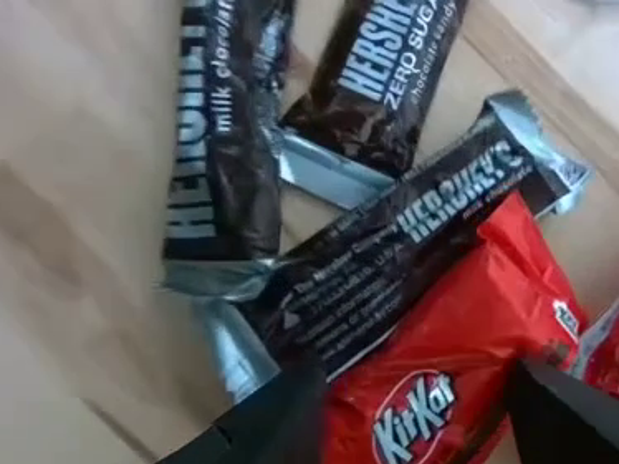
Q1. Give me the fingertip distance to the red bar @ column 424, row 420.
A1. 0.008 meters.

